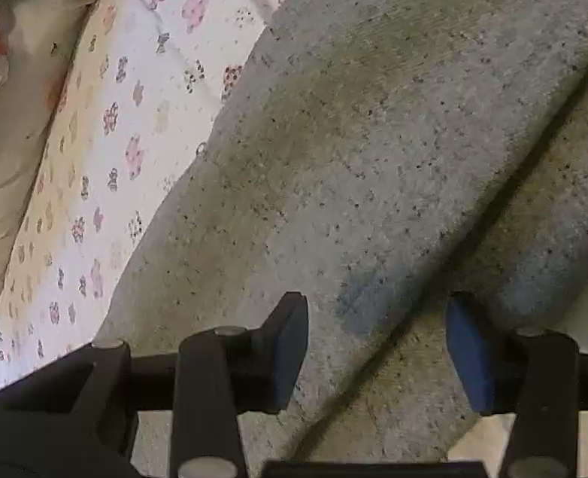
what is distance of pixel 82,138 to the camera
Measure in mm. about 479 mm
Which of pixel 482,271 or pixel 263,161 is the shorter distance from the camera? pixel 482,271
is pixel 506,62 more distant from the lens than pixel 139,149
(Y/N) N
